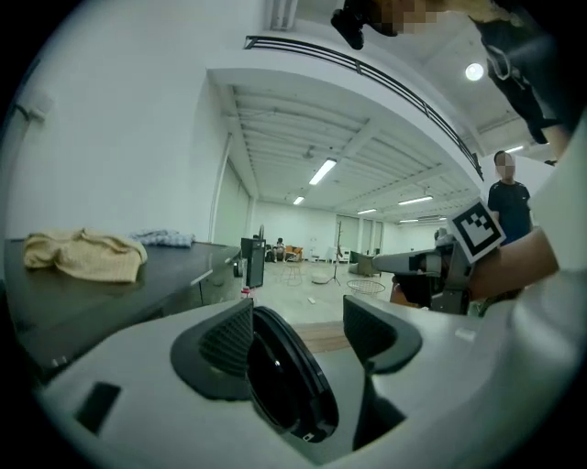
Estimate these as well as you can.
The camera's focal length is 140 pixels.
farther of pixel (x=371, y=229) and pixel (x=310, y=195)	pixel (x=371, y=229)
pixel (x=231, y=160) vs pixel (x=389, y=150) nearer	pixel (x=389, y=150)
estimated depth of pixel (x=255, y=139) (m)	2.25
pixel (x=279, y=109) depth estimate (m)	1.54
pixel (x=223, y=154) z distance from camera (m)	1.78
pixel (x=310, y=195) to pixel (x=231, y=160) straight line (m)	3.32
